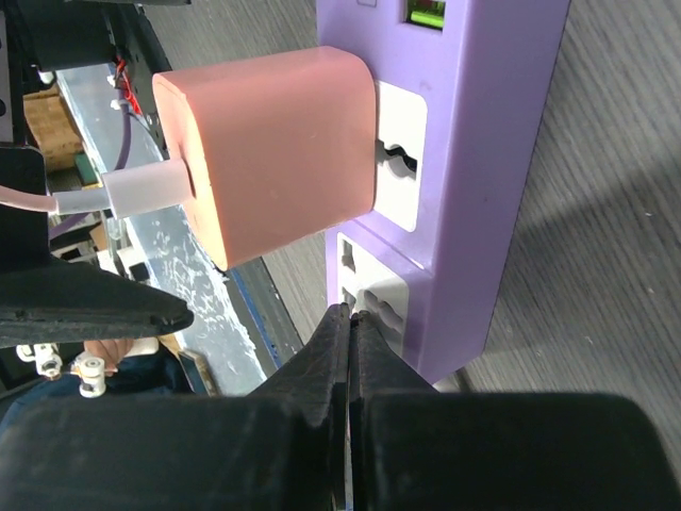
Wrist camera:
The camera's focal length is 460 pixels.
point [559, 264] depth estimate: 11.6 cm
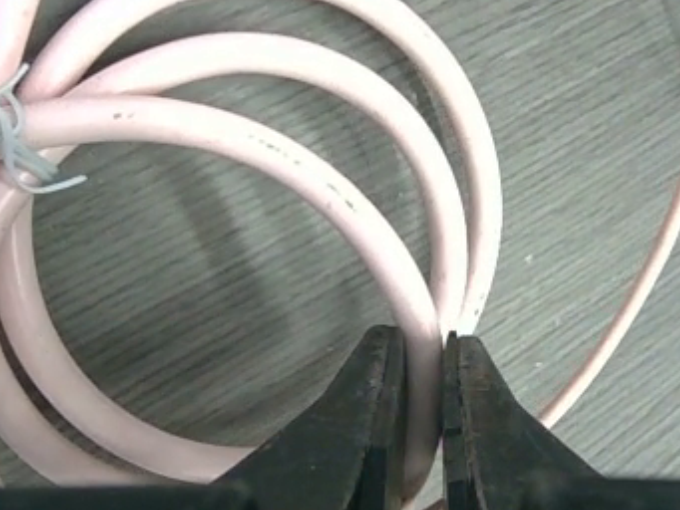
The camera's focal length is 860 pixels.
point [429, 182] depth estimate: 16.4 cm
